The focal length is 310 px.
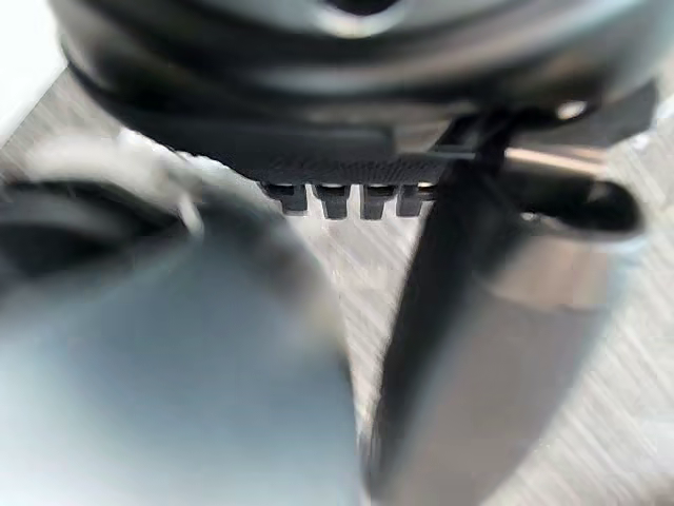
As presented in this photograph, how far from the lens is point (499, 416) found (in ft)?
0.200

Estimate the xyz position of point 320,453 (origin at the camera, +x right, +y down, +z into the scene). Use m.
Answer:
(-0.009, 0.052, 0.088)

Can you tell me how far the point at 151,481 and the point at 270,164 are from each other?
7.8cm

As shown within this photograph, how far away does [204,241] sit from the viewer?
0.101 m

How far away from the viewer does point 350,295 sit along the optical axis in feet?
2.064

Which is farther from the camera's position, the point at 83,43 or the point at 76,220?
the point at 76,220

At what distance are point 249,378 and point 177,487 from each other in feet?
0.092

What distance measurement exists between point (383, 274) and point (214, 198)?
51.3cm

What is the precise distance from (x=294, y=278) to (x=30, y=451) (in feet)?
0.256

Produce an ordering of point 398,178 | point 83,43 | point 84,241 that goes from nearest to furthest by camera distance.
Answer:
point 83,43
point 398,178
point 84,241

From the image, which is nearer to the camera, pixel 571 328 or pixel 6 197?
pixel 571 328

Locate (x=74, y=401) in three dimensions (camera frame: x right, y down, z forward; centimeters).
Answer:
(-8.8, 4.2, 9.9)

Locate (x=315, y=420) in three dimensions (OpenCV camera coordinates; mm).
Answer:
(-10, 43, 90)

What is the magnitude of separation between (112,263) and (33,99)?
2.207 feet

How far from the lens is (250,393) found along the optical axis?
88mm

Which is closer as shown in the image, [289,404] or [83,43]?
[83,43]

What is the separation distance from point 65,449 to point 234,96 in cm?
11.4

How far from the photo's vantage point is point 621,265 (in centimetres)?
4.5

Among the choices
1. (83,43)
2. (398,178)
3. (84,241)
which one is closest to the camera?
(83,43)

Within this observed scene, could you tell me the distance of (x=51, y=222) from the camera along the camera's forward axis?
8.7cm

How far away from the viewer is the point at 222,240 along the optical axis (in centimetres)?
10.3

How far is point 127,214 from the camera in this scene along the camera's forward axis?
10.0 cm

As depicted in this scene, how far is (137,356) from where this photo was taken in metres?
0.106
